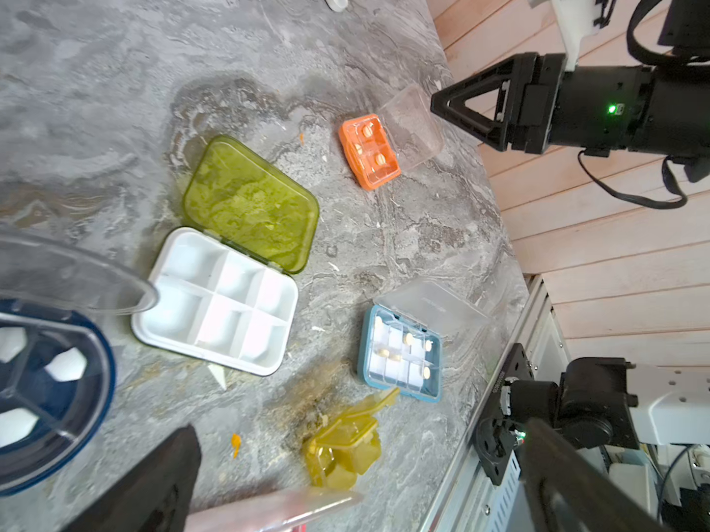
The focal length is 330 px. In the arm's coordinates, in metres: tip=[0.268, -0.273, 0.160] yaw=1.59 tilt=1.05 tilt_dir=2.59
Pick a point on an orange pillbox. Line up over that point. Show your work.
Orange pillbox: pixel (368, 152)
Spot straight below the gripper: (190, 408)
Error right in the image ~ 0.133 m
Error up in the image ~ 0.222 m
Image right, in the arm's axes = (cos(yaw), sin(yaw)) = (cos(1.59), sin(1.59)) = (-0.019, 1.000)
Image up, in the arm's axes = (-sin(yaw), cos(yaw)) = (-1.000, -0.019)
Move = error right * image right + error up * image up = 0.133 * (-0.019, 1.000) + 0.222 * (-1.000, -0.019) = (-0.225, 0.129) m
Target = tip + move = (0.268, -0.273) + (-0.225, 0.129) = (0.043, -0.144) m
Distance to move = sqrt((-0.225)**2 + 0.129**2) = 0.259 m
Lined up before moving (within 0.02 m)? 0.259 >= 0.02, so no
